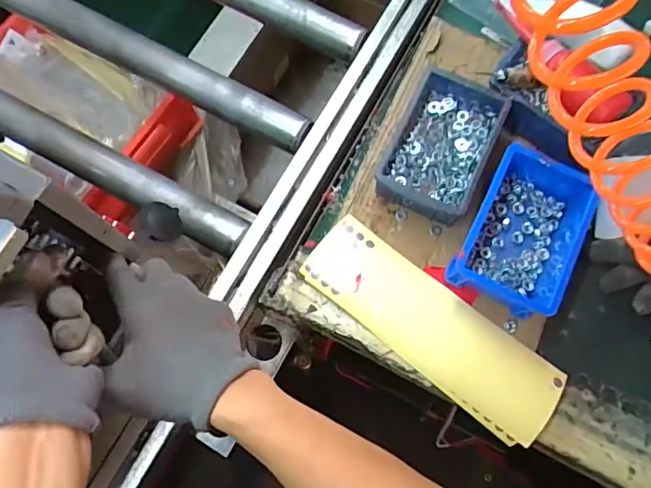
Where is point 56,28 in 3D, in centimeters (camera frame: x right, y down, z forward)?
(-34.8, -27.9, 62.5)

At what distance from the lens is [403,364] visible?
46.7 cm

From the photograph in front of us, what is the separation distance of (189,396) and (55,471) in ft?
0.29

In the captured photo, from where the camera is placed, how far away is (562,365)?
470mm

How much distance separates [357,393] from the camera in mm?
881

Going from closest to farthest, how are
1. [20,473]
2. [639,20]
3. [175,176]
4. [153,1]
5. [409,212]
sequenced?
[20,473]
[409,212]
[639,20]
[175,176]
[153,1]

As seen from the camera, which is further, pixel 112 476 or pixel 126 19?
pixel 126 19

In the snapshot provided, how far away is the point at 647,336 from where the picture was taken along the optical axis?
0.48 metres

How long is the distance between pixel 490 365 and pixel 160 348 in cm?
29.9

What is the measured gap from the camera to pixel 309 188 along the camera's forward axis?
1.770ft

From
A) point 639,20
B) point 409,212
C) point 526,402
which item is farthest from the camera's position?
point 639,20

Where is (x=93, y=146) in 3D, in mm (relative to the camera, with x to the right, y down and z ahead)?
(-271, -114, 565)

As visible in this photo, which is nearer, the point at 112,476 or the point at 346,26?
the point at 112,476

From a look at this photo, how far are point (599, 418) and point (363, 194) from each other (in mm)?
316

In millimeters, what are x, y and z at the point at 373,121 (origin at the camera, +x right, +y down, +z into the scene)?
(54, -137, 540)

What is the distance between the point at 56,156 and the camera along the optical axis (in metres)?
0.56

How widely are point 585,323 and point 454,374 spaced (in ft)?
0.48

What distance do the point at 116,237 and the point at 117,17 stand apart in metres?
1.52

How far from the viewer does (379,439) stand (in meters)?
0.89

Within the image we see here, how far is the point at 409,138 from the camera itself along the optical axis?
50.0cm

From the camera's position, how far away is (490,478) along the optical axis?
1140 mm

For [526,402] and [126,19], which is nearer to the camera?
[526,402]

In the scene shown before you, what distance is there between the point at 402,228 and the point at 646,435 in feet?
1.00
